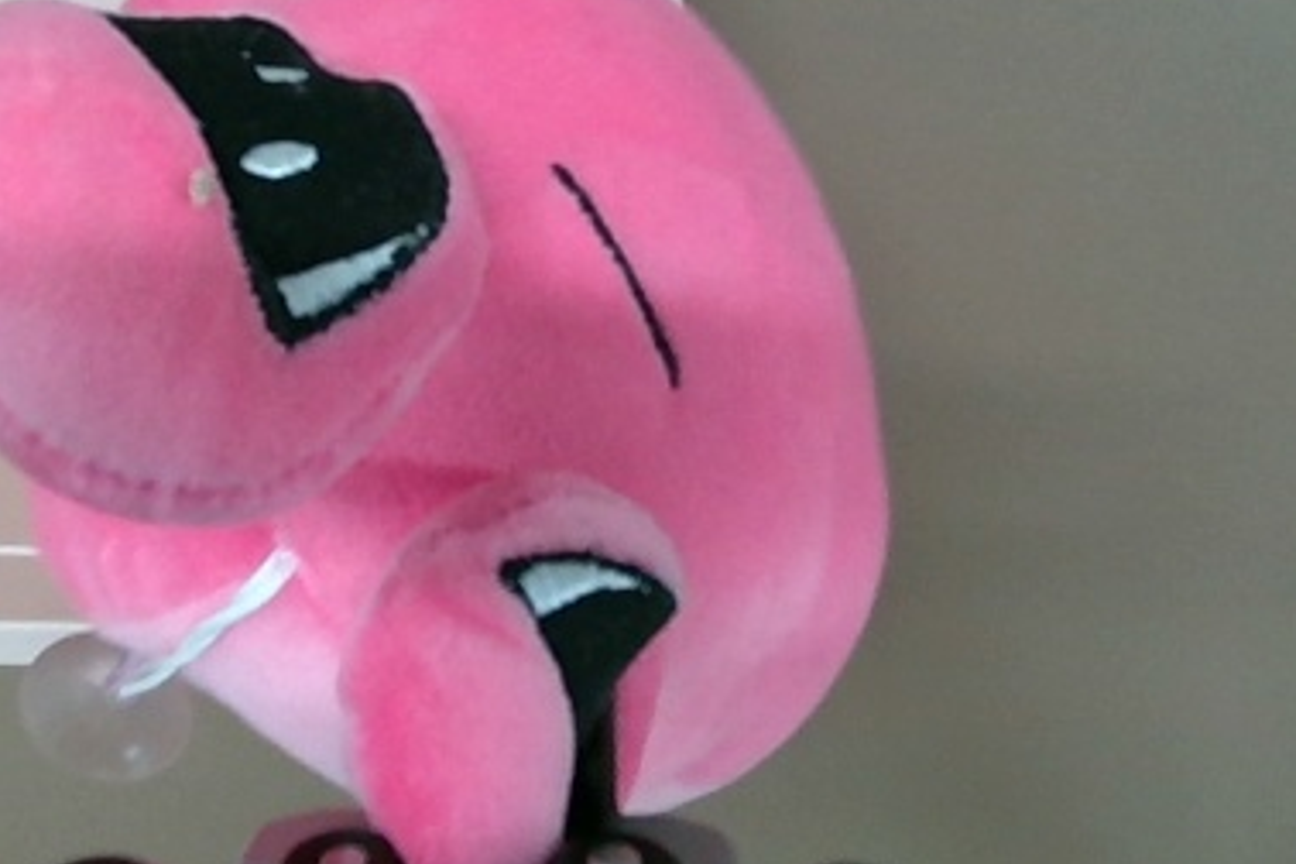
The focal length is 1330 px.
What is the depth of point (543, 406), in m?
0.165
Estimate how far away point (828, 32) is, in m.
0.480
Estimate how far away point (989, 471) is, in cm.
53.3
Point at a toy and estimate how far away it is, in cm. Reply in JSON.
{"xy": [382, 279], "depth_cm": 13.1}
